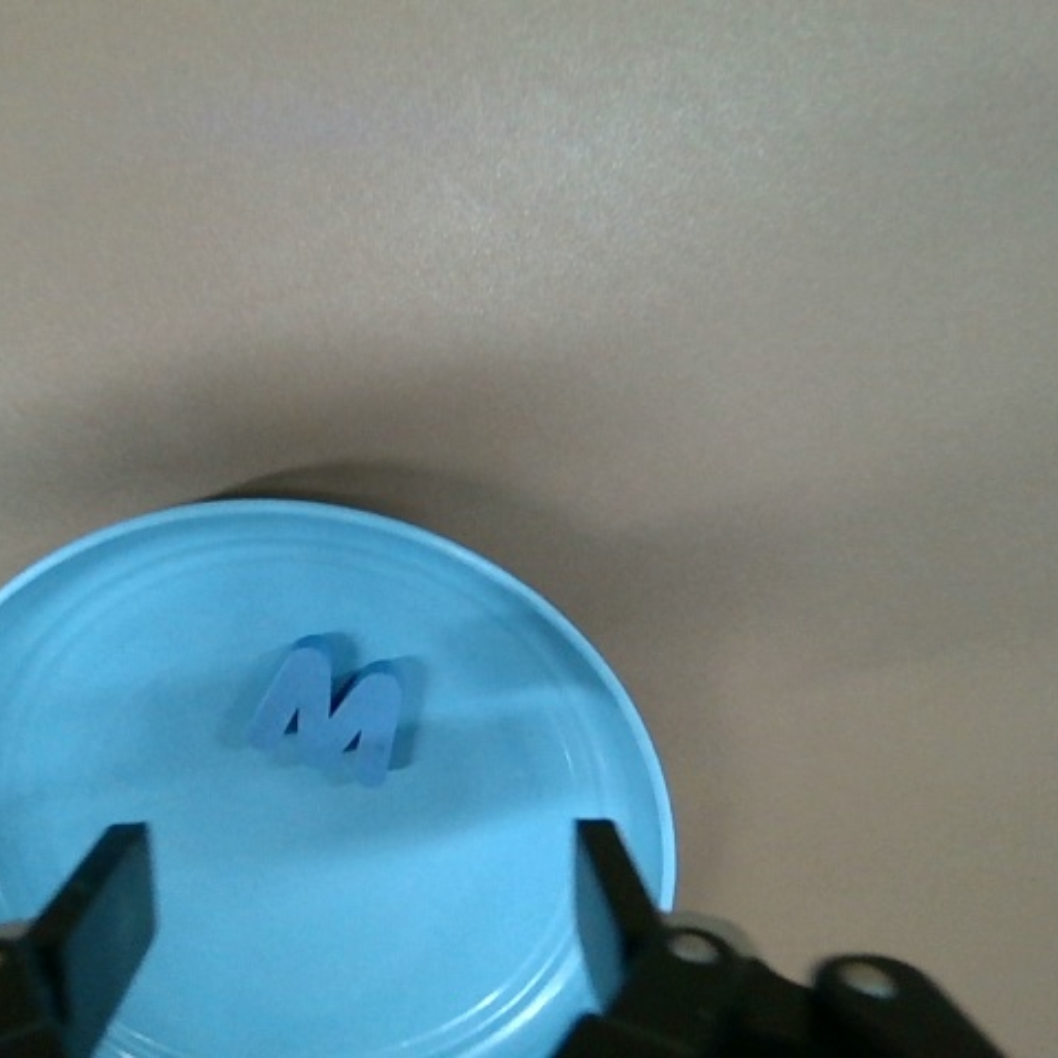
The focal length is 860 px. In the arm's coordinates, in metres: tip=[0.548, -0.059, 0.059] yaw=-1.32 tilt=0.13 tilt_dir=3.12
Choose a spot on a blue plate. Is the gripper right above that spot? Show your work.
Blue plate: at (342, 915)
Going straight down, the gripper lands at: (381, 714)
Gap right in the image ~ -0.014 m
Gap up in the image ~ -0.066 m
Image right, in the arm's axes = (cos(yaw), sin(yaw)) = (cos(-1.32), sin(-1.32)) = (0.248, -0.969)
Image up, in the arm's axes = (-sin(yaw), cos(yaw)) = (0.969, 0.248)
Move = gap right * image right + gap up * image up = -0.014 * (0.248, -0.969) + (-0.066) * (0.969, 0.248) = (-0.067, -0.003) m
Goal = tip + move = (0.548, -0.059) + (-0.067, -0.003) = (0.481, -0.062) m
Distance to move = sqrt((-0.067)**2 + (-0.003)**2) = 0.067 m
Lined up (within 0.02 m)? 0.067 >= 0.02, so no
